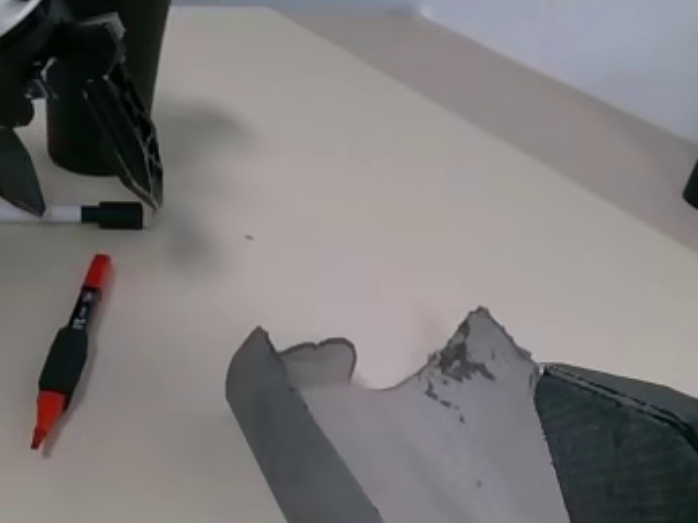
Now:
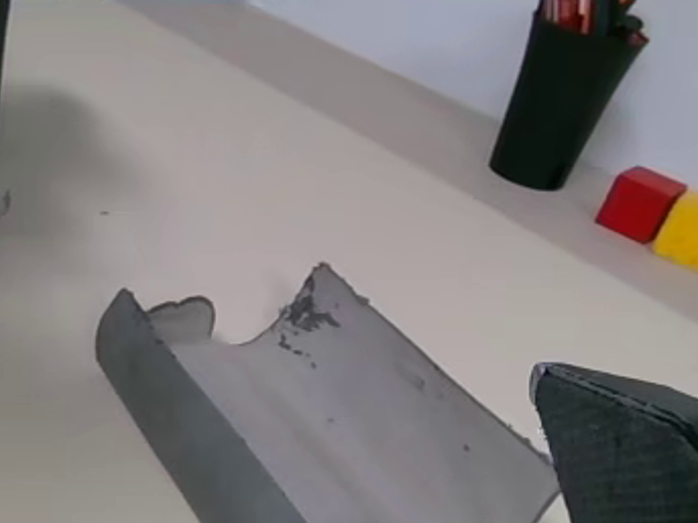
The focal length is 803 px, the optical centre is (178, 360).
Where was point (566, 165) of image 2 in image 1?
out of view
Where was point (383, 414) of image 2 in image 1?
[540, 483]
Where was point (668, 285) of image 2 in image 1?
out of view
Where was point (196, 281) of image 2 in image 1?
[340, 324]
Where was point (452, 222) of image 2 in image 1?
[636, 261]
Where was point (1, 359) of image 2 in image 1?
[128, 391]
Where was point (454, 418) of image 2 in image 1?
hidden
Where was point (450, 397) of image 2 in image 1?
hidden
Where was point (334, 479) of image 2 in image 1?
out of view
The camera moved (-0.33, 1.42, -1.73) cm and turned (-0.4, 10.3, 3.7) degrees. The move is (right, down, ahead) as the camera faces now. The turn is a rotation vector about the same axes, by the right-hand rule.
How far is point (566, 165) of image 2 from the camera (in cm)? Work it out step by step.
Match in image 1: out of view, so can't triangulate
Estimated depth ≈ 62.4 cm
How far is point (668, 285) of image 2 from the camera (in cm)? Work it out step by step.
Match in image 1: out of view, so can't triangulate
Estimated depth ≈ 52.7 cm
